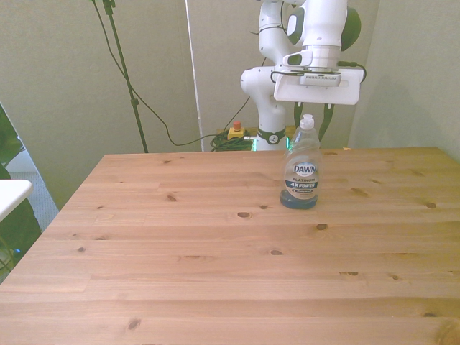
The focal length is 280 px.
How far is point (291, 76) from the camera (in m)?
0.672
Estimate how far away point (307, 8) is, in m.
0.631
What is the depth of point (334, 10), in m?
0.589
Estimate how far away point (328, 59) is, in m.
0.623
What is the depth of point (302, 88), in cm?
67.6
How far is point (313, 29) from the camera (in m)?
0.617
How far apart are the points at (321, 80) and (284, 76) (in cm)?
8.5
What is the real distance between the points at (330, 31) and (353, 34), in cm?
12.6
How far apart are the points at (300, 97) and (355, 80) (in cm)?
12.5
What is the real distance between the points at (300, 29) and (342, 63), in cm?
12.6
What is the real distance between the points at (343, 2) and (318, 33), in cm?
7.5
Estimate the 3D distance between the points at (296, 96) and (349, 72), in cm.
12.7
